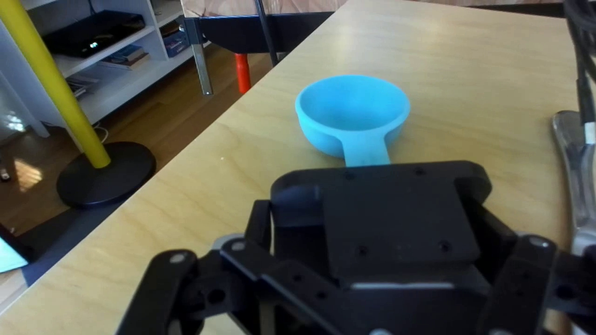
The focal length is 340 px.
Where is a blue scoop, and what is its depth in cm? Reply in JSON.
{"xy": [352, 107], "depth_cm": 23.6}
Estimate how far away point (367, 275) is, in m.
0.118
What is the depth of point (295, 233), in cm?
15.2
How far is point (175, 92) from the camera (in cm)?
173.1
